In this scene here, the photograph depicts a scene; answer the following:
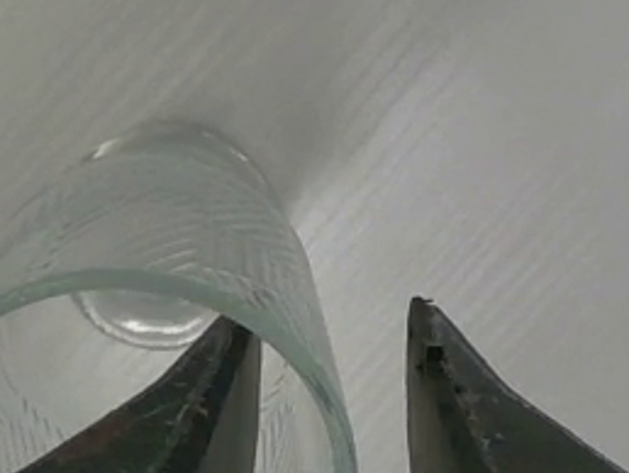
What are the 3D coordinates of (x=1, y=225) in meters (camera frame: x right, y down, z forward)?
(-0.076, -0.003, 0.235)

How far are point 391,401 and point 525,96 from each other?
9.1 centimetres

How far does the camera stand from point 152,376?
9.8cm

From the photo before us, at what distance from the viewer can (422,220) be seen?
0.804ft

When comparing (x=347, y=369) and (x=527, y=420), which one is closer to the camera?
(x=527, y=420)

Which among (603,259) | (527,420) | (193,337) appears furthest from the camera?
(603,259)

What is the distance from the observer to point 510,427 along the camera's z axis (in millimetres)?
85

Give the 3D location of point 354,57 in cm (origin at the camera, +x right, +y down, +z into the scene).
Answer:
(1.0, -4.3, 22.7)

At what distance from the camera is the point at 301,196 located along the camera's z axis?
0.239m

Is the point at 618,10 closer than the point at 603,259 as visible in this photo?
Yes

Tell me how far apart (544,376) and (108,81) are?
0.463 feet

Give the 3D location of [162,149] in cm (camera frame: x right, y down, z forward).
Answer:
(-3.5, -2.0, 22.0)

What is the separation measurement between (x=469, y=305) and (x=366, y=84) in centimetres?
6.7

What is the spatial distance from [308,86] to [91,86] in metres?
0.051

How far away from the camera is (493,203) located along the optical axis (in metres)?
0.245

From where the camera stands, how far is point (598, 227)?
0.250 m

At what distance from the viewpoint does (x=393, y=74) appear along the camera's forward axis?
0.752 feet

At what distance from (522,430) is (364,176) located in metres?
0.158

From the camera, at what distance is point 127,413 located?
89 millimetres

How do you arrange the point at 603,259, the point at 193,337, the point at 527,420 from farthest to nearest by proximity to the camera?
the point at 603,259, the point at 193,337, the point at 527,420

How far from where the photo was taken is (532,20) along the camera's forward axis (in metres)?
0.227

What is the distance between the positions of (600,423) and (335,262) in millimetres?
93
